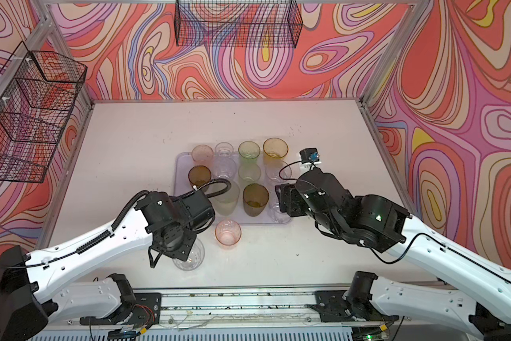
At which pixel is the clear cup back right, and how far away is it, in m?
(274, 166), 0.992 m
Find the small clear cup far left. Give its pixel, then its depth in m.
(224, 151), 1.046 m
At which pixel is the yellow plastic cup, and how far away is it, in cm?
(275, 150), 102.4 cm
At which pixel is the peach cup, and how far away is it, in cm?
(203, 154), 99.2 cm
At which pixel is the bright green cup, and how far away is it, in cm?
(249, 151), 103.1 cm
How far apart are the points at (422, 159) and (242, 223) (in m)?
0.61
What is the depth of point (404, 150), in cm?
102.4
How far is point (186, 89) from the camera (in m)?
1.23
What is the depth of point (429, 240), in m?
0.45
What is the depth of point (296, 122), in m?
1.16
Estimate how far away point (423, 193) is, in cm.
94.6
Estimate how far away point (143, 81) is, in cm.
119.4
